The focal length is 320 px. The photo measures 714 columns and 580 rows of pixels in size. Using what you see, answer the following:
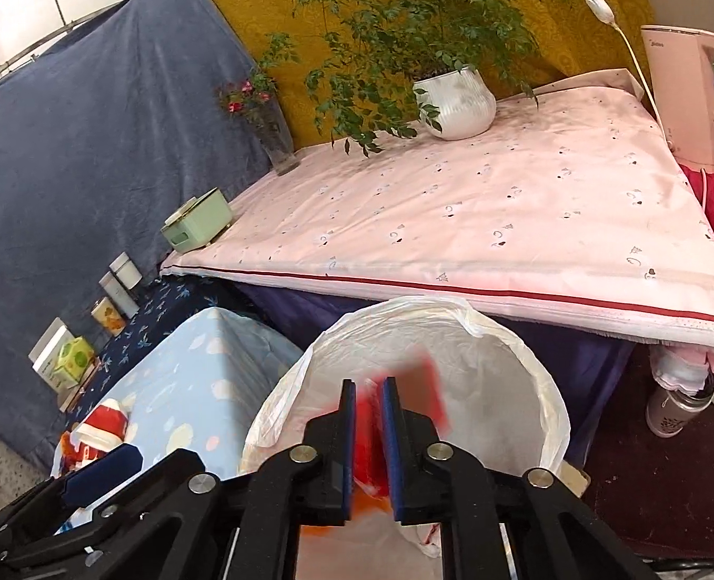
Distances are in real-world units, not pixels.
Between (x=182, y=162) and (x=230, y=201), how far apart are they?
264mm

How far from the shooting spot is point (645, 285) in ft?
0.53

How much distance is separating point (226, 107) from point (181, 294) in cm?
74.1

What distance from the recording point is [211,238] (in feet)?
2.67

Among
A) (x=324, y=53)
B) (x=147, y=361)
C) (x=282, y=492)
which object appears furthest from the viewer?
(x=324, y=53)

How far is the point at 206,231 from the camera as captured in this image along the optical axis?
0.79 metres

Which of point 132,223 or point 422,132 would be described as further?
point 132,223

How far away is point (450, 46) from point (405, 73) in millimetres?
232

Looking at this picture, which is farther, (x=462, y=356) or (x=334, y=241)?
(x=334, y=241)

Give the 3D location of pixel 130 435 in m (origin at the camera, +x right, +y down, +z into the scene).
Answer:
(-0.356, 0.218, 0.380)

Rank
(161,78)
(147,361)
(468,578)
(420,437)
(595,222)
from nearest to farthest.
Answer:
1. (468,578)
2. (420,437)
3. (595,222)
4. (147,361)
5. (161,78)

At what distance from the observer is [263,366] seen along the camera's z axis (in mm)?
592

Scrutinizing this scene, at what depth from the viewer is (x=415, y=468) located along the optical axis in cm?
7.3

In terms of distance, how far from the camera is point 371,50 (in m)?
0.54

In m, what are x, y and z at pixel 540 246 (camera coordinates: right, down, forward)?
(0.157, -0.039, 0.248)

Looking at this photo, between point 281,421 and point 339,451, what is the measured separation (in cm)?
21.3

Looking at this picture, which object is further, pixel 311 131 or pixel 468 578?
pixel 311 131

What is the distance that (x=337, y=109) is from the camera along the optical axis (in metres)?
0.54

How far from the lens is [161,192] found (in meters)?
1.03

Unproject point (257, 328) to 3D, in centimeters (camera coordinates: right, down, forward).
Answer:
(-21.0, 7.8, 66.3)

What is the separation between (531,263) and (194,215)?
779 mm

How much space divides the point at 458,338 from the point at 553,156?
0.31 meters

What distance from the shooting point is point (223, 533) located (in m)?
0.06
